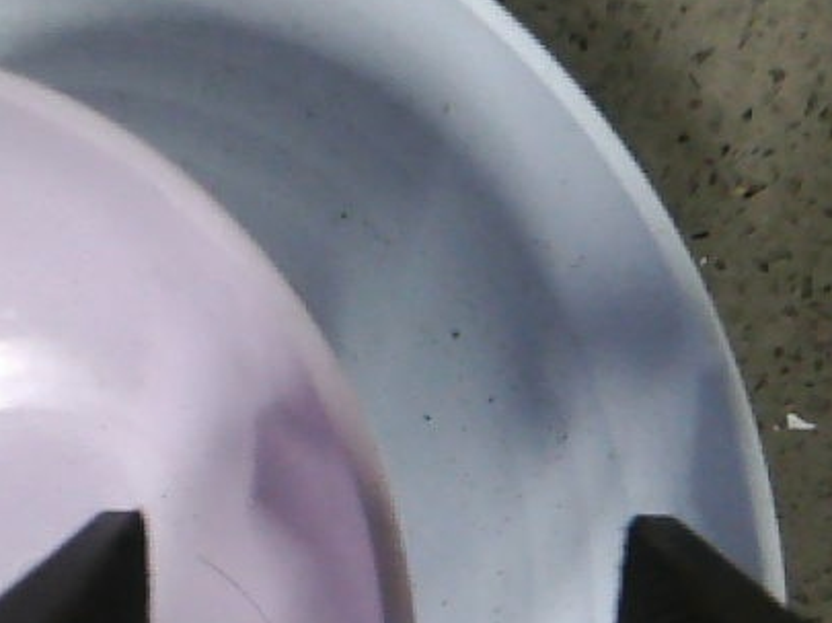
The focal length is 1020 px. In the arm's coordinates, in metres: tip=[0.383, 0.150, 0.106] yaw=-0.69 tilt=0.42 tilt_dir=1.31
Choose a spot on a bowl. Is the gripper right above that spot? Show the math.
Bowl: at (13, 334)
Going straight down, the gripper lands at: (392, 586)
Offset right in the picture ≈ -0.060 m
Offset up in the picture ≈ 0.028 m
Picture right, in the arm's axes = (cos(yaw), sin(yaw)) = (cos(-0.69), sin(-0.69)) = (0.771, -0.637)
Picture up, in the arm's axes = (-sin(yaw), cos(yaw)) = (0.637, 0.771)
Move = offset right * picture right + offset up * picture up = -0.060 * (0.771, -0.637) + 0.028 * (0.637, 0.771) = (-0.028, 0.060) m
New position = tip + move = (0.383, 0.150) + (-0.028, 0.060) = (0.355, 0.210) m
Distance to move = sqrt((-0.028)^2 + 0.060^2) = 0.066 m
Lined up (within 0.02 m)? 0.066 >= 0.02, so no
